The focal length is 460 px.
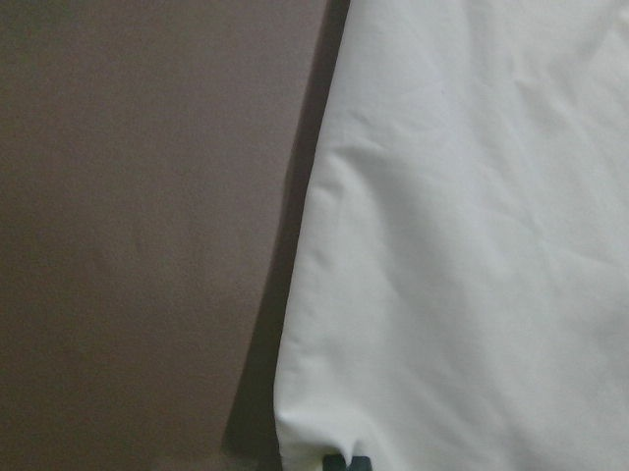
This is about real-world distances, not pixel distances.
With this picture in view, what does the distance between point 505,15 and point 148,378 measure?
23.7 centimetres

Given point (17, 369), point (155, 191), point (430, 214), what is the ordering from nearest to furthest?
point (17, 369), point (155, 191), point (430, 214)

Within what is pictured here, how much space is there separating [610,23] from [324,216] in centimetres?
23.8

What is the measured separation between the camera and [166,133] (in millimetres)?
165

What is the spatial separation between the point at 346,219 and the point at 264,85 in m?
0.06

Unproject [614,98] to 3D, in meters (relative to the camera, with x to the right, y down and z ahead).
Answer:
(0.178, -0.083, 0.270)

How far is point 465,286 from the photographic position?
18.4 cm

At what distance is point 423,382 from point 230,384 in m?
0.07

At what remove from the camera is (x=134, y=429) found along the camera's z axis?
148 millimetres

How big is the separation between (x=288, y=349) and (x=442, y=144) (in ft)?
0.35

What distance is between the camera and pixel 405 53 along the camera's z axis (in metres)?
0.19

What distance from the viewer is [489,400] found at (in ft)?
0.59

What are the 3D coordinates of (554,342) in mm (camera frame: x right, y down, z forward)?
(107, 47, 203)

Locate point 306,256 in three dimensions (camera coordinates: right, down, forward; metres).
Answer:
(-0.003, 0.007, 0.171)

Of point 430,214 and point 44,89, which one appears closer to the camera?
point 44,89

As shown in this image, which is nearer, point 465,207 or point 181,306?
point 181,306

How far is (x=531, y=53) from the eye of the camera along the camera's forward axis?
0.780 ft

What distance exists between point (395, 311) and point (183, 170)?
0.312 ft

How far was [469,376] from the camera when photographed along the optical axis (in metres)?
0.18

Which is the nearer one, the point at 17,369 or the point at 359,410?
the point at 17,369

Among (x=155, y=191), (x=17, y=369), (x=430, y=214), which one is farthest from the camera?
(x=430, y=214)

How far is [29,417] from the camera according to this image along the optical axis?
0.14m

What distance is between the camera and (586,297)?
22.3 cm
